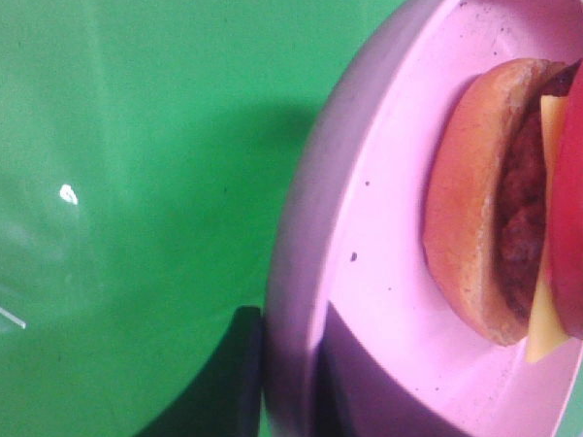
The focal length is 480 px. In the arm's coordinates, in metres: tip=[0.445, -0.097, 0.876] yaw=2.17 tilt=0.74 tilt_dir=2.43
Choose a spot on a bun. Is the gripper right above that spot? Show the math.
Bun: pixel (472, 224)
Spot straight below the gripper: (81, 244)
Offset right in the picture ≈ 0.069 m
Offset up in the picture ≈ 0.022 m
Picture right, in the arm's axes = (cos(yaw), sin(yaw)) = (cos(2.17), sin(2.17)) = (-0.564, 0.826)
Picture up, in the arm's axes = (-sin(yaw), cos(yaw)) = (-0.826, -0.564)
Move = offset right · picture right + offset up · picture up = 0.069 · (-0.564, 0.826) + 0.022 · (-0.826, -0.564) = (-0.057, 0.045) m
Target = tip + move = (0.445, -0.097) + (-0.057, 0.045) = (0.388, -0.052) m
Distance to move = √((-0.057)² + 0.045²) = 0.073 m
Lined up (within 0.02 m)? 0.073 ≥ 0.02, so no
